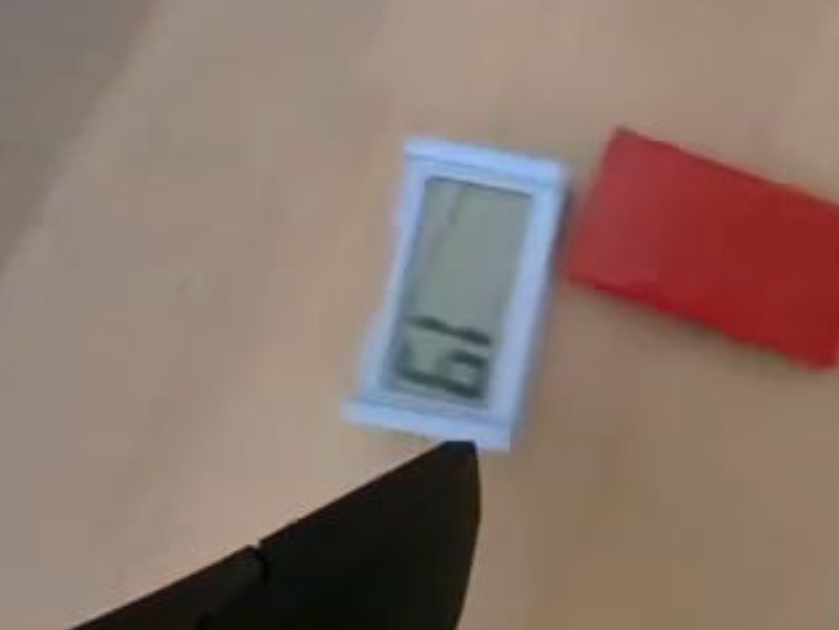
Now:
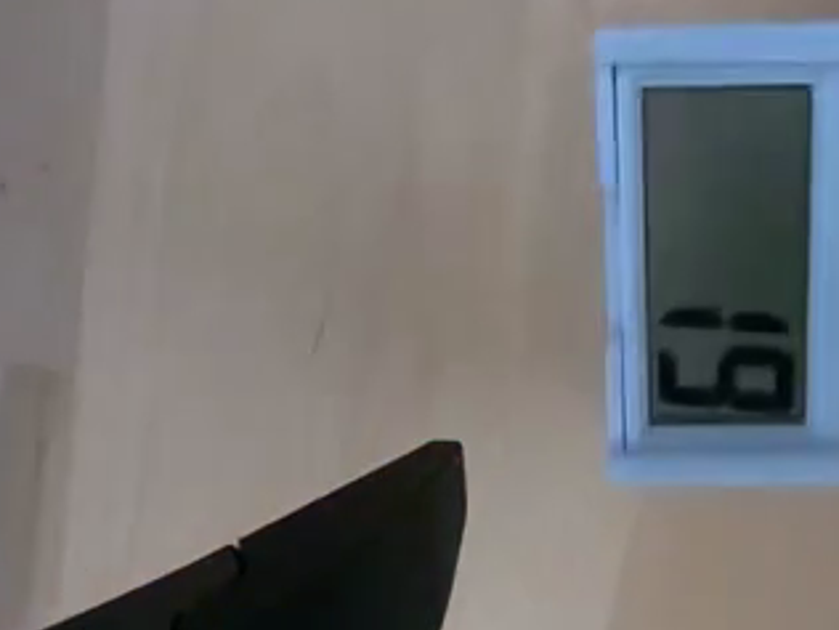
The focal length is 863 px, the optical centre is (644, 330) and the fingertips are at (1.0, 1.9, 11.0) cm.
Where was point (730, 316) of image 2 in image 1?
[454, 328]
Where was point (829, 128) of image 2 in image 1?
[537, 222]
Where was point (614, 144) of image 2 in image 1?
[405, 203]
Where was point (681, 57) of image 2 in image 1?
[457, 161]
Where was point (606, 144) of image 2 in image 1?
[400, 202]
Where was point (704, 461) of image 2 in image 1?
[415, 417]
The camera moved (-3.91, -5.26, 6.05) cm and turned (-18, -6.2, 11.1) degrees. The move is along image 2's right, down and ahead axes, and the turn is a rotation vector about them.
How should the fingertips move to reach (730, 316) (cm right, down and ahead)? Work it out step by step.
Match in image 1: (454, 328)
Lens distortion: small
With the camera's turn undone = (454, 328) rotated by (18, 6.2, -11.1) degrees = (520, 81)
Shift in y = 81 - 316 = -235 px
Pixels from centre = 81 - 330 = -249 px
Depth = (focal length · move down - pixels from centre · move ahead) / shift = (863 · (-5.26) - (-249) · 6.05) / (-235) = (-4539.38 - (-1506.45)) / (-235) = -3032.93 / (-235) = 12.9 cm
Right of the camera = (x - centre x) · depth / focal length = (730 - 644) · 12.9 / 863 = 1.3 cm
Down from the camera = (y - centre y) · depth / focal length = (316 - 330) · 12.9 / 863 = -0.2 cm
Offset = (right, down, depth) - fingertips = (1.3, -0.2, 12.9) - (1.0, 1.9, 11.0) = (0.3, -2.1, 1.9) cm
Between the fingers? no
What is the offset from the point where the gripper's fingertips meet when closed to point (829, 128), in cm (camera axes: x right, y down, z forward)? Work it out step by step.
Match in image 1: (537, 222)
Lens distortion: small
With the camera's turn undone = (537, 222) rotated by (18, 6.2, -11.1) degrees = (578, -54)
Shift in x = 578 - 829 = -251 px
Pixels from centre = 578 - 644 = -66 px
Depth = (focal length · move right - pixels from centre · move ahead) / shift = (863 · (-3.91) - (-66) · 6.05) / (-251) = (-3374.33 - (-399.3)) / (-251) = -2975.03 / (-251) = 11.9 cm
Right of the camera = (x - centre x) · depth / focal length = (829 - 644) · 11.9 / 863 = 2.6 cm
Down from the camera = (y - centre y) · depth / focal length = (128 - 330) · 11.9 / 863 = -2.8 cm
Offset = (right, down, depth) - fingertips = (2.6, -2.8, 11.9) - (1.0, 1.9, 11.0) = (1.6, -4.7, 0.9) cm
Between the fingers? no
